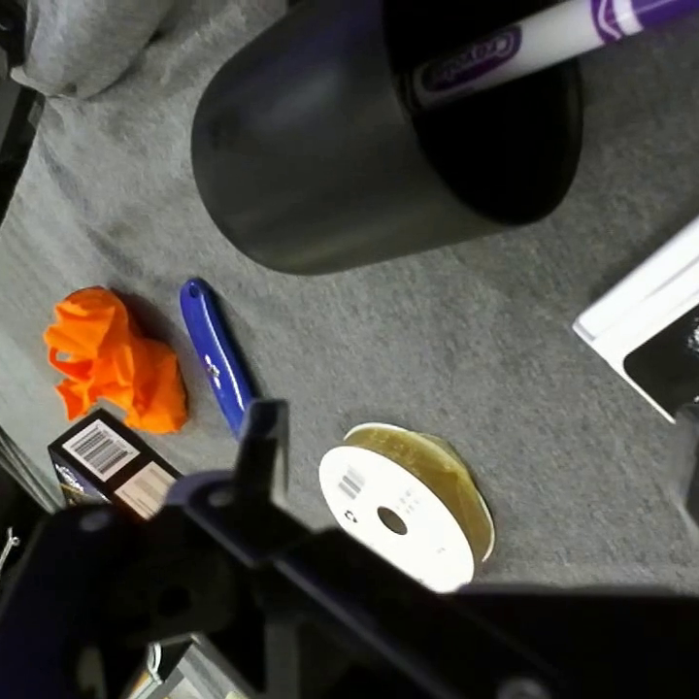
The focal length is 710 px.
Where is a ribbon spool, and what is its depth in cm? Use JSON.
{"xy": [404, 501], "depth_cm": 37.0}
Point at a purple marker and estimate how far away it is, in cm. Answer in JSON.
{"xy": [525, 54], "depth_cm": 20.0}
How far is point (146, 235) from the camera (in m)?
0.432
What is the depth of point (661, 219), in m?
0.227
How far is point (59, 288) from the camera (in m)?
0.560
